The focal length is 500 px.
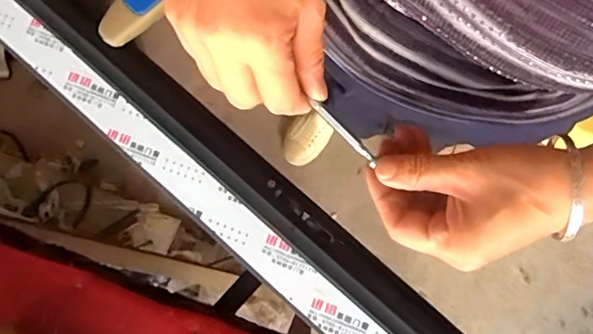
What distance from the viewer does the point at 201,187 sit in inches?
15.95

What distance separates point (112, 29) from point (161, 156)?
13.2cm

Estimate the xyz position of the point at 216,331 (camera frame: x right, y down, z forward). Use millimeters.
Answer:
(-68, 142, 453)

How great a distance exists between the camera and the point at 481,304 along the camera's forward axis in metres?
1.166

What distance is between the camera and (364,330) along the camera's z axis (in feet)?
1.253

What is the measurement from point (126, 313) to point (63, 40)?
0.796 ft

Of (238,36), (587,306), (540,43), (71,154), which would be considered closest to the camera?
(540,43)

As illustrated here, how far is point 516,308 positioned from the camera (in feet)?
3.800

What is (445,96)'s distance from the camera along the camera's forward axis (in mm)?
338

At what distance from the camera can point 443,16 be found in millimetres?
186

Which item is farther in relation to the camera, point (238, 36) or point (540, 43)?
point (238, 36)

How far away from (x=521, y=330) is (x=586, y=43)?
3.799 ft

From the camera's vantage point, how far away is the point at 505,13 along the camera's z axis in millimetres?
167

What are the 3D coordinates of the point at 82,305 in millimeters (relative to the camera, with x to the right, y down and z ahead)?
(-187, 121, 470)

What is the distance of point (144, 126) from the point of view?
0.415m

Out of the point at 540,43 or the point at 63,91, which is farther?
the point at 63,91

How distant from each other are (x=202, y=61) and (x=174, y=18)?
27 mm

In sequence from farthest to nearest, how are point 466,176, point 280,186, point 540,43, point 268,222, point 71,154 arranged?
point 71,154
point 280,186
point 268,222
point 466,176
point 540,43

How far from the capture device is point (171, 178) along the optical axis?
40.8 cm

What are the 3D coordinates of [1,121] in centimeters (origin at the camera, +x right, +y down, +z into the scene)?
(-76.0, -12.3, 136.0)

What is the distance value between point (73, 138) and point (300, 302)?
3.854 ft

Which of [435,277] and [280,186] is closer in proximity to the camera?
[280,186]

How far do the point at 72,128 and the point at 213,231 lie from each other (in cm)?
113.8
